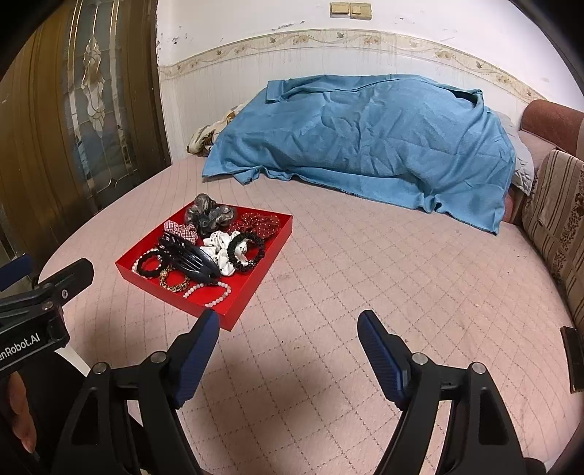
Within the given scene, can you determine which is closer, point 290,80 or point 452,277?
point 452,277

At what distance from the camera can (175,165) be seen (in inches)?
30.78

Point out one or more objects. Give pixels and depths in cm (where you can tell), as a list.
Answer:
- striped cushion (555,219)
- red tray (272,252): 34.3 cm
- pearl string (215,292)

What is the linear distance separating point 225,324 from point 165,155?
1255 mm

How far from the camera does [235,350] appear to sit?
0.234 meters

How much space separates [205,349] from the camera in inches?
3.47

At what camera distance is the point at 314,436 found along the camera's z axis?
158mm

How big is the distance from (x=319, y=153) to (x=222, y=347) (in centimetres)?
54.4

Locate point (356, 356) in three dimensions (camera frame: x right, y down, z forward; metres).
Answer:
(0.077, 0.117, 0.227)

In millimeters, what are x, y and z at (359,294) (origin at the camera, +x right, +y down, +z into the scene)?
(101, 60, 303)

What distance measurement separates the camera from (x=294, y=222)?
450 mm

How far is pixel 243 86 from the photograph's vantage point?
833 millimetres

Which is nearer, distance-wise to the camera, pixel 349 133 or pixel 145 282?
pixel 145 282

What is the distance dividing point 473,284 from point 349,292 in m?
0.246

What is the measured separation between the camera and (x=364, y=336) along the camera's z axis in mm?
99

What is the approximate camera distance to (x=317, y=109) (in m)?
0.617

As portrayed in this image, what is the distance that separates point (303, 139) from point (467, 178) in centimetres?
50.1
